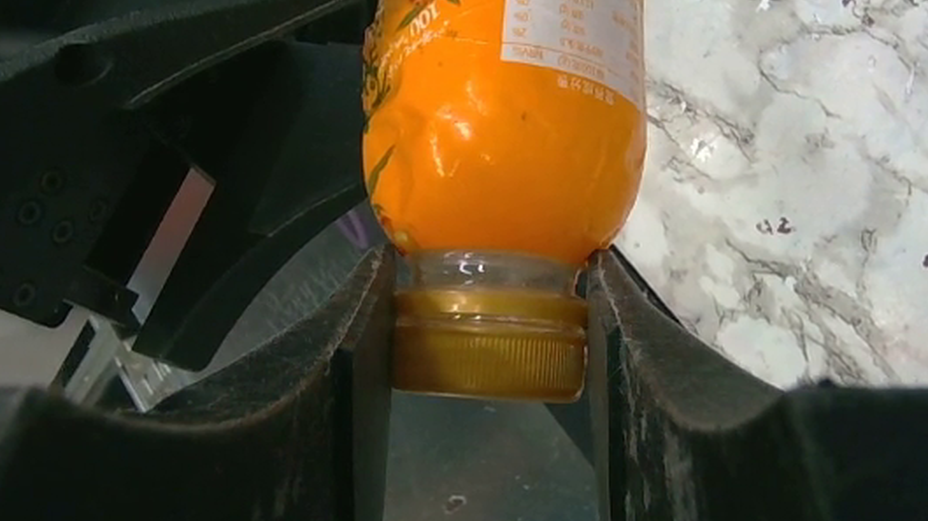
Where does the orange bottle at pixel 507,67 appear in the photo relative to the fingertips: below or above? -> The orange bottle at pixel 507,67 appears above the fingertips in the photo.
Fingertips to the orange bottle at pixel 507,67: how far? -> Something like 45 mm.
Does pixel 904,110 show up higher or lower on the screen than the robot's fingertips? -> Pixel 904,110 is higher in the photo.
